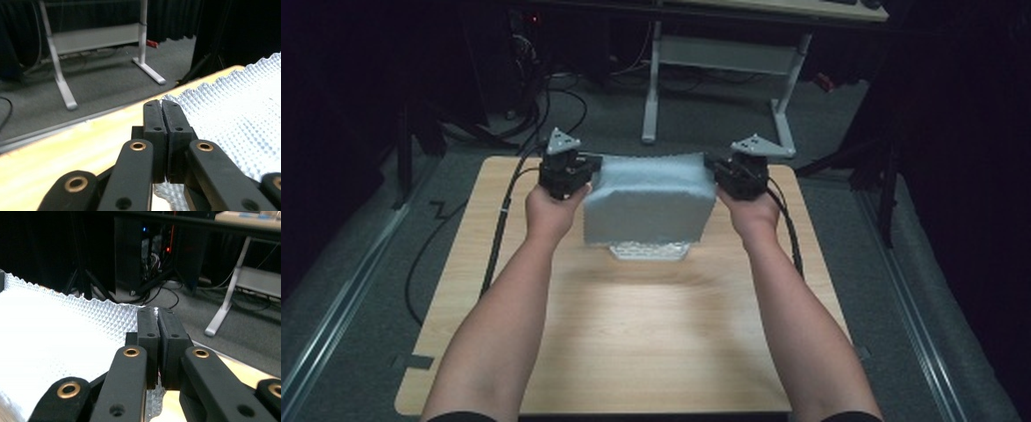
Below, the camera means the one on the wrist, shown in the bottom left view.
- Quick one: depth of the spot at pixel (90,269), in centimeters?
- 149.9 centimeters.
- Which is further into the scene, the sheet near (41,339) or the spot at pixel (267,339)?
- The spot at pixel (267,339), by depth.
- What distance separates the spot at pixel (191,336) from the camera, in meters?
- I'd say 1.316 meters.
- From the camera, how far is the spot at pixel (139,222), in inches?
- Around 51.7 inches.
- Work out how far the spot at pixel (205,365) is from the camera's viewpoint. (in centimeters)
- Approximately 6.4 centimeters.
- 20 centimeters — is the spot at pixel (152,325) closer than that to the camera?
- yes
